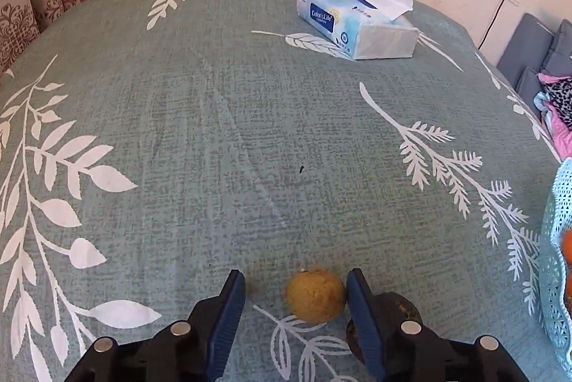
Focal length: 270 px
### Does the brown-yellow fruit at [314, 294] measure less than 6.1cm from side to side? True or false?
True.

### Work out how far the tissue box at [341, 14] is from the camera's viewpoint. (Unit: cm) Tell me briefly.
The distance from the camera to the tissue box at [341, 14] is 21.5cm.

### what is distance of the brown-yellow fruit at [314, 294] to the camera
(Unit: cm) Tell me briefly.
The range from the camera to the brown-yellow fruit at [314, 294] is 11.1cm.

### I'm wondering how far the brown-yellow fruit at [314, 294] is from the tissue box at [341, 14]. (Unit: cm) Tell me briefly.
The straight-line distance between the tissue box at [341, 14] and the brown-yellow fruit at [314, 294] is 25.0cm.

